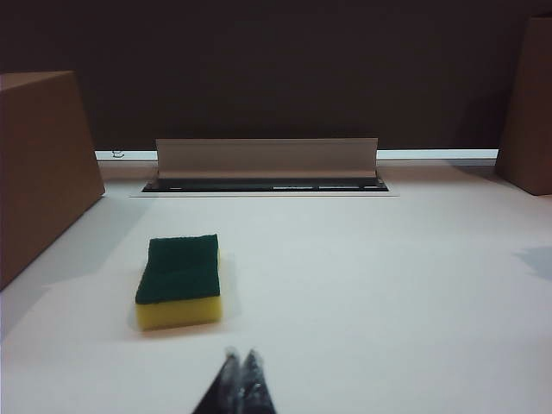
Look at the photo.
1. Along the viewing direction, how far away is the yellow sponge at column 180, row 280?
~34.7 cm
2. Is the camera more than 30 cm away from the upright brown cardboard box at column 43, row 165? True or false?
true
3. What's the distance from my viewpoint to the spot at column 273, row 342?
~31.9 cm
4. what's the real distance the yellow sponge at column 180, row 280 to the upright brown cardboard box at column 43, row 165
~22.9 cm
